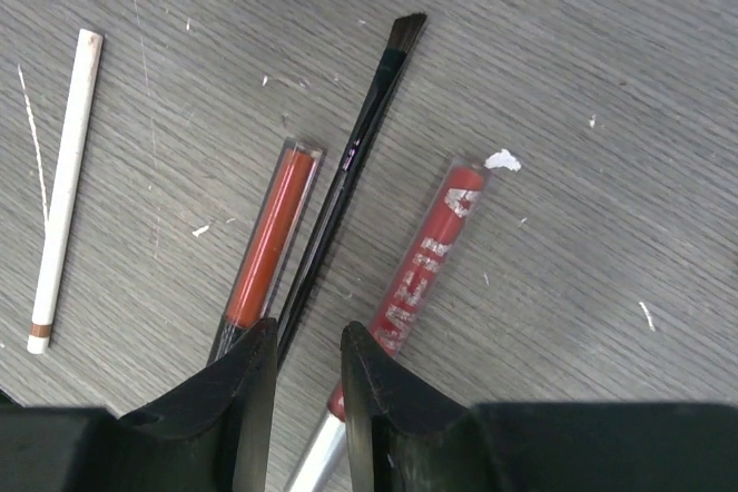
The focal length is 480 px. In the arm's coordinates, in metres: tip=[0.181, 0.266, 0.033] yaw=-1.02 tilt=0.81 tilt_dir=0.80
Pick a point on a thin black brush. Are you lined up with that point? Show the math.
Thin black brush: pixel (409, 27)
Where the gripper would land, going straight down: (323, 317)
Error right in the picture ~ 0.030 m
Error up in the picture ~ 0.094 m
Picture right, in the arm's axes = (cos(yaw), sin(yaw)) = (cos(-1.02), sin(-1.02)) = (0.523, -0.852)
Picture up, in the arm's axes = (-sin(yaw), cos(yaw)) = (0.852, 0.523)
Move = error right * picture right + error up * picture up = 0.030 * (0.523, -0.852) + 0.094 * (0.852, 0.523) = (0.096, 0.024) m
Goal = tip + move = (0.181, 0.266) + (0.096, 0.024) = (0.277, 0.290) m
Length of the move = sqrt(0.096**2 + 0.024**2) = 0.099 m
Lined up (within 0.02 m)? 0.099 >= 0.02, so no
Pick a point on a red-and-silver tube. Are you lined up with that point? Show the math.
Red-and-silver tube: pixel (454, 203)
Where the gripper would land, going straight down: (323, 317)
Error right in the picture ~ 0.044 m
Error up in the picture ~ 0.040 m
Picture right, in the arm's axes = (cos(yaw), sin(yaw)) = (cos(-1.02), sin(-1.02)) = (0.523, -0.852)
Picture up, in the arm's axes = (-sin(yaw), cos(yaw)) = (0.852, 0.523)
Move = error right * picture right + error up * picture up = 0.044 * (0.523, -0.852) + 0.040 * (0.852, 0.523) = (0.057, -0.017) m
Goal = tip + move = (0.181, 0.266) + (0.057, -0.017) = (0.238, 0.249) m
Length of the move = sqrt(0.057**2 + (-0.017)**2) = 0.059 m
Lined up (within 0.02 m)? 0.059 >= 0.02, so no
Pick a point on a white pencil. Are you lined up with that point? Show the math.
White pencil: pixel (90, 39)
Where the gripper would land, going straight down: (323, 317)
Error right in the picture ~ -0.083 m
Error up in the picture ~ 0.099 m
Picture right, in the arm's axes = (cos(yaw), sin(yaw)) = (cos(-1.02), sin(-1.02)) = (0.523, -0.852)
Picture up, in the arm's axes = (-sin(yaw), cos(yaw)) = (0.852, 0.523)
Move = error right * picture right + error up * picture up = -0.083 * (0.523, -0.852) + 0.099 * (0.852, 0.523) = (0.041, 0.122) m
Goal = tip + move = (0.181, 0.266) + (0.041, 0.122) = (0.222, 0.388) m
Length of the move = sqrt(0.041**2 + 0.122**2) = 0.129 m
Lined up (within 0.02 m)? 0.129 >= 0.02, so no
